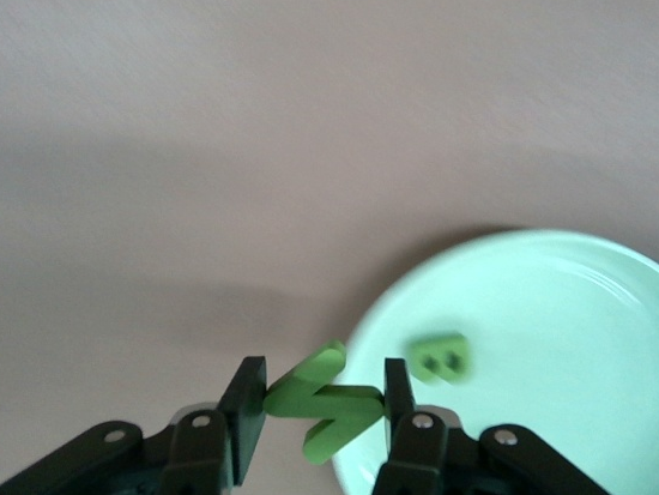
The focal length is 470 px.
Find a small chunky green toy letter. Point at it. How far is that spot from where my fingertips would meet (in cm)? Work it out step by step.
Where the fingertips would meet: pixel (323, 400), depth ≈ 16.4 cm
Small chunky green toy letter: pixel (346, 410), depth ≈ 14.8 cm
Ahead = object depth - fingertip depth = 14.8 - 16.4 = -1.6 cm
Right of the fingertips ≈ 0.9 cm
Down from the fingertips ≈ -0.3 cm
Total distance = √(ahead² + right² + down²) = √((-1.6)² + 0.9² + (-0.3)²) = 1.9 cm
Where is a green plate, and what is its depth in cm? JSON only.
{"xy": [597, 354], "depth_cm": 24.7}
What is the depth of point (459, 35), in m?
0.224
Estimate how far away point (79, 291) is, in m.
0.247
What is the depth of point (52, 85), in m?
0.229
